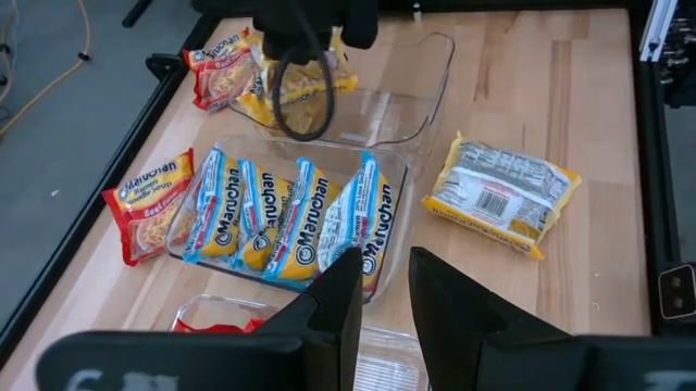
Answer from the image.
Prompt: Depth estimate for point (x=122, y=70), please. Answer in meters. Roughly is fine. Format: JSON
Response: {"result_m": 2.33}

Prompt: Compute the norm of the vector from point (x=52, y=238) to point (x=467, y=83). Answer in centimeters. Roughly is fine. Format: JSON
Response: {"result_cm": 211}

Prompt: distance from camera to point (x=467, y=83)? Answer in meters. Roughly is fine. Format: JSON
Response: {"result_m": 0.51}

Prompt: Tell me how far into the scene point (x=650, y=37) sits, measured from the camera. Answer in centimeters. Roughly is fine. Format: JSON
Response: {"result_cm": 45}

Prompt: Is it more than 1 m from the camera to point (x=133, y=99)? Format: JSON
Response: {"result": true}

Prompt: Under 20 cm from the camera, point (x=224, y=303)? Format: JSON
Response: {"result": false}

